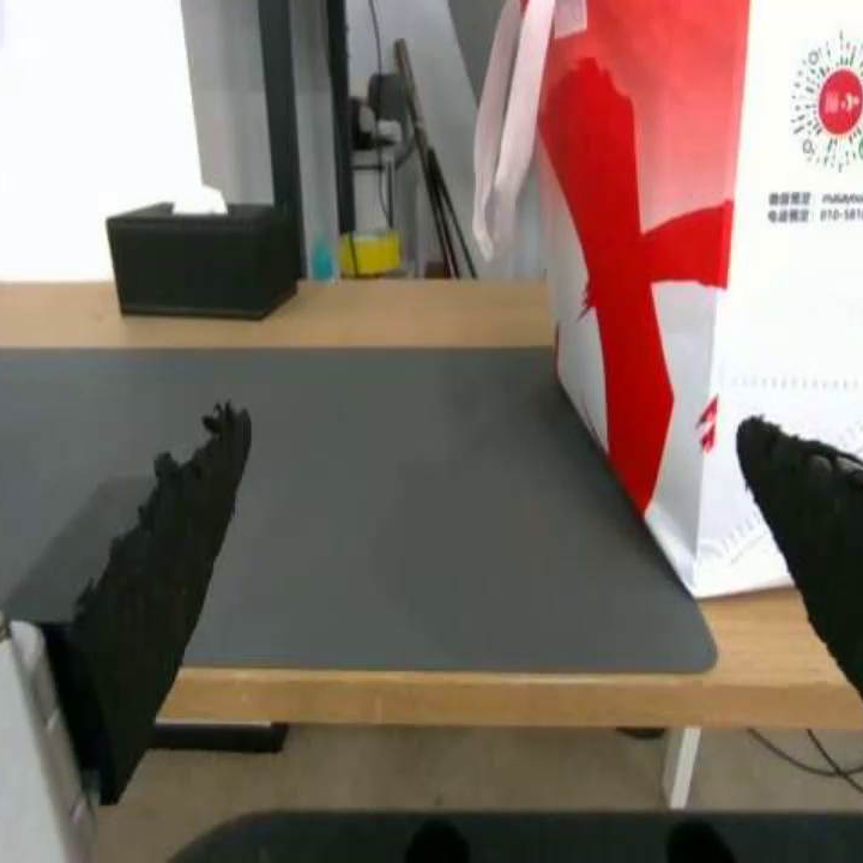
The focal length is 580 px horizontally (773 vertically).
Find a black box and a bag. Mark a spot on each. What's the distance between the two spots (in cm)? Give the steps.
Black box: pixel (225, 265), depth: about 72.0 cm
Bag: pixel (780, 177), depth: about 27.1 cm
Offset across the image: about 43.7 cm
Depth offset = 72.0 - 27.1 = 44.9 cm
Straight-line distance = sqrt(offset across the image^2 + depth offset^2) = sqrt(43.7^2 + 44.9^2) = 62.7 cm
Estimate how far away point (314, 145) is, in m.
1.196
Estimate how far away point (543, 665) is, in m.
0.300
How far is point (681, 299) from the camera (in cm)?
29.7
